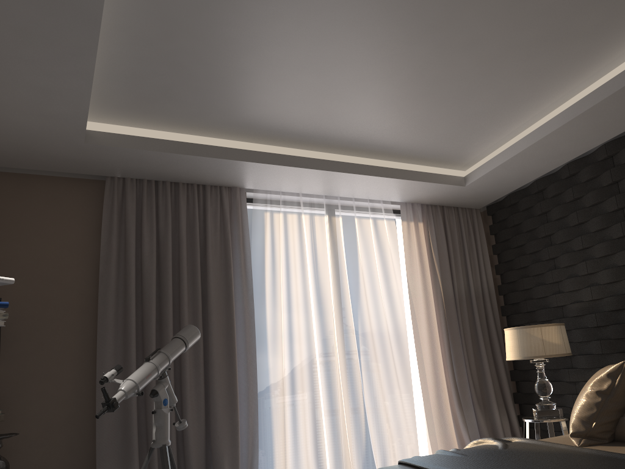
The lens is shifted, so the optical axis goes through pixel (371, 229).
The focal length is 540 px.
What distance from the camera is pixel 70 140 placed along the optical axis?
3.16m

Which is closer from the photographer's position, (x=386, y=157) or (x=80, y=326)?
(x=80, y=326)

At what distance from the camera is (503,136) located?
13.6ft

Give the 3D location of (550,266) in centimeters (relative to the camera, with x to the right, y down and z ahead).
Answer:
(151, 32, 454)

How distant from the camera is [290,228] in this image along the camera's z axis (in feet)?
14.4

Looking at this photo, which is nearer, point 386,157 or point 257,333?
point 257,333

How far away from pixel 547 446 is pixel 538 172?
2.56 m

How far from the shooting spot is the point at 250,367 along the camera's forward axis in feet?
12.7

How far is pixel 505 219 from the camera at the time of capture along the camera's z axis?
16.9 ft

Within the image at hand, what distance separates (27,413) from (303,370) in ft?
5.93

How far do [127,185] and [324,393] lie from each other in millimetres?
2150

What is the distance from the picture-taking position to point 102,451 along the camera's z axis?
331 cm

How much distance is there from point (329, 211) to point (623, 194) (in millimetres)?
2313

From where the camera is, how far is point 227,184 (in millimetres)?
4141

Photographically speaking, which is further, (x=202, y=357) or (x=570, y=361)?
(x=570, y=361)

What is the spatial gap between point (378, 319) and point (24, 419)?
258 centimetres

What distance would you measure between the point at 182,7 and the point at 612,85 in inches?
94.6

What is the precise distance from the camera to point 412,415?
457 centimetres

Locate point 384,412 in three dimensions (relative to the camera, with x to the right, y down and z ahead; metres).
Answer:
(0.10, 1.50, 4.40)

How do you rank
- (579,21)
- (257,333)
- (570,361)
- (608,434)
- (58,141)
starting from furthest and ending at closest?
1. (570,361)
2. (257,333)
3. (58,141)
4. (579,21)
5. (608,434)

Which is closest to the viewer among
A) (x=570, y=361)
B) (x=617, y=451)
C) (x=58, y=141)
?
(x=617, y=451)

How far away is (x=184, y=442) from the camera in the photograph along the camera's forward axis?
3.48 meters

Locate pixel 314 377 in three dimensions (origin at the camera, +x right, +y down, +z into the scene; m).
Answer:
(-0.44, 1.15, 4.15)
